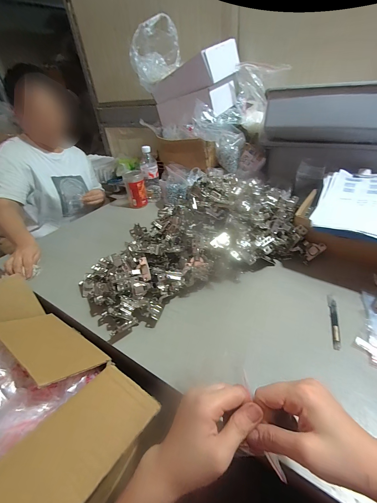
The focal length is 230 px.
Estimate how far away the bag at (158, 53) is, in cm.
89.3
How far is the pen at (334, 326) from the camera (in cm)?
47.5
